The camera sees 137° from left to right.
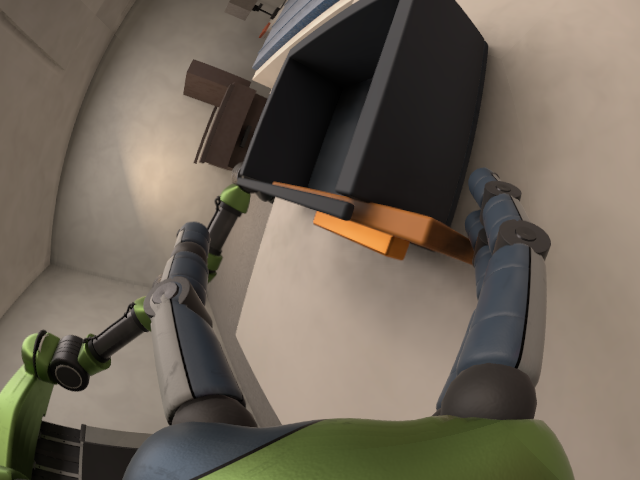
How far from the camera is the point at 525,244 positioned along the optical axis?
0.194 ft

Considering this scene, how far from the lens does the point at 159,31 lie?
2.487 meters

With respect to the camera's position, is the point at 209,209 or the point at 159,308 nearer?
the point at 159,308

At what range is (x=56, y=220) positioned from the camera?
8.066ft

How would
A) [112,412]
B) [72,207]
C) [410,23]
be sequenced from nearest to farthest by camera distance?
[410,23] < [112,412] < [72,207]

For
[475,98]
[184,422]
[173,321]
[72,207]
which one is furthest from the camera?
[72,207]

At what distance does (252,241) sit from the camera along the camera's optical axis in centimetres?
275.8

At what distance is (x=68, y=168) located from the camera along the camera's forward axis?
2.409m

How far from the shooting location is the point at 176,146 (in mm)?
3185

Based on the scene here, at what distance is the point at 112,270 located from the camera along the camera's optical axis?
3090 mm

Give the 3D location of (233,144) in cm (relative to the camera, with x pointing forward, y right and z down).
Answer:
(258.8, -90.6, -100.0)

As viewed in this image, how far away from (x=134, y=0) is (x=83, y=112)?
5.931ft

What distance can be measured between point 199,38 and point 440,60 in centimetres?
428.4

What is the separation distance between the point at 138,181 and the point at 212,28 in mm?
2488

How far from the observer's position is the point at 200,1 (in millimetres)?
2587

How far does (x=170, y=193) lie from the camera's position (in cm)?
331.9

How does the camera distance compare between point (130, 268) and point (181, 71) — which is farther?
point (130, 268)

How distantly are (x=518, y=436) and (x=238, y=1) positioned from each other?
12.003 ft

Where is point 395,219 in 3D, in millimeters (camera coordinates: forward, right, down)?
(114, 33, -9)

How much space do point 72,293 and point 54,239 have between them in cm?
98.8

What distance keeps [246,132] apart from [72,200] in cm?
269.3

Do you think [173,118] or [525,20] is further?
[173,118]

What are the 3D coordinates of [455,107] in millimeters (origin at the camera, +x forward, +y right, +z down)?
(147, 90, -88)
